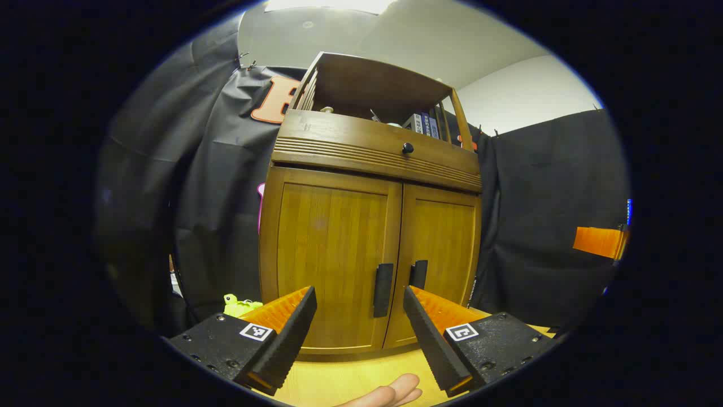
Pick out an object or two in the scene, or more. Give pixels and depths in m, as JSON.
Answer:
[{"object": "bright yellow-green toy", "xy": [238, 304], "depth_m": 0.330}]

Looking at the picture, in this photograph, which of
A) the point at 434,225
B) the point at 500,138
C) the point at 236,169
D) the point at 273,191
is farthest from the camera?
the point at 500,138

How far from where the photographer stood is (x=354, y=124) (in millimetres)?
353

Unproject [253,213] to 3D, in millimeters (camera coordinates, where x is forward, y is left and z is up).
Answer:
(587, 398, -26)

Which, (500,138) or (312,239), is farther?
(500,138)

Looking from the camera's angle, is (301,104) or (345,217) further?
(301,104)

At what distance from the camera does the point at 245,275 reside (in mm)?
543

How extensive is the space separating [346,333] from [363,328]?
0.04m

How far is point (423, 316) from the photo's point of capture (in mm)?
92

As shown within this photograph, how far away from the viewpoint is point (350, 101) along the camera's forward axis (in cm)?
68.5

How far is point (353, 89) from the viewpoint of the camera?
0.60m

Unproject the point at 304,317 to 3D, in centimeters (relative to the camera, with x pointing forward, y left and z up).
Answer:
(10.7, 4.2, -9.5)

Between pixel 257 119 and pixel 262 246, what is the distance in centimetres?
62.1

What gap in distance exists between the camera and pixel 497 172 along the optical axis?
0.95 metres

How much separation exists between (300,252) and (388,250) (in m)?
0.17

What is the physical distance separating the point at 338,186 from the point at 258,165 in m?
0.46

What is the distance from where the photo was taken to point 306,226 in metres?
0.31

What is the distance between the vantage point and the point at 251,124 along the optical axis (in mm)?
556
